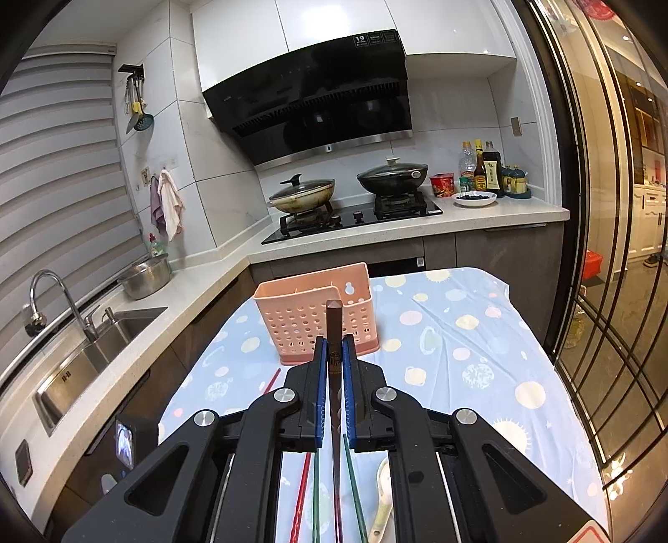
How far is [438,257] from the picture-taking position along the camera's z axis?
87.9 cm

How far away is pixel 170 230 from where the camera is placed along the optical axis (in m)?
0.921

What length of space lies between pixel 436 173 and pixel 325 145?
611mm

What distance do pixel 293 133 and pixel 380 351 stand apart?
1177 millimetres

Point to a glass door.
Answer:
[604,292]

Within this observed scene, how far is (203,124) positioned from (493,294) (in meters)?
1.282

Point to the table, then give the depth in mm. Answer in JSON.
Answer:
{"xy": [459, 335], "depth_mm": 418}

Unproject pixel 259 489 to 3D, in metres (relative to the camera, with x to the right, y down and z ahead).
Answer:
(-0.016, 0.043, 0.039)

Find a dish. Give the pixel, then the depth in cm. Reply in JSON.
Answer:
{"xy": [475, 199], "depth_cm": 87.5}

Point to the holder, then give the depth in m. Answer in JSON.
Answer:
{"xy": [300, 317], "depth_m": 0.397}

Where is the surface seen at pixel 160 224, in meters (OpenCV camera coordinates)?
(-0.788, -0.255, 0.952)

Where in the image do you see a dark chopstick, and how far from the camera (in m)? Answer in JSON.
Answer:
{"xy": [334, 321], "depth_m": 0.108}

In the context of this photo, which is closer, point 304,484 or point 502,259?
point 304,484

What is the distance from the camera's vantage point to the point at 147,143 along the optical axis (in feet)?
2.716

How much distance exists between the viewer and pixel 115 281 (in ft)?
2.897

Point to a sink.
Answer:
(83,359)

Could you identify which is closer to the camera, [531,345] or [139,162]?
[531,345]

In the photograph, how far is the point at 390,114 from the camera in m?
1.043

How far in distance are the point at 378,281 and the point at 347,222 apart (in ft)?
1.572

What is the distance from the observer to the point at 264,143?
119.8 cm

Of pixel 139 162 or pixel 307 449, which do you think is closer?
pixel 307 449

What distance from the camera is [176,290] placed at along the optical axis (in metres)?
0.814

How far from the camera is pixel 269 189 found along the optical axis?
1451 mm
